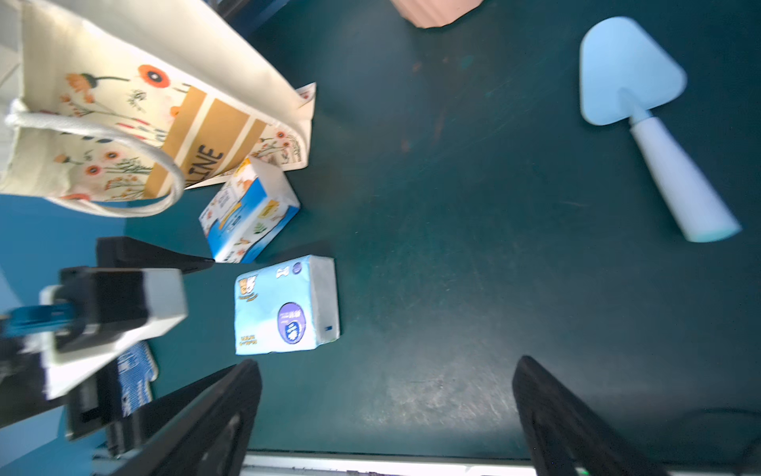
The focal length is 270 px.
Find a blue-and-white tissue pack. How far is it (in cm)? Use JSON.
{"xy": [286, 298], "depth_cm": 32.7}
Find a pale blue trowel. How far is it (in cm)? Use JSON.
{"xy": [632, 78], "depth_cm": 24.5}
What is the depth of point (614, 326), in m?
0.23
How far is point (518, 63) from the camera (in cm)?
30.5
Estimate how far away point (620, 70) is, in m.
0.25
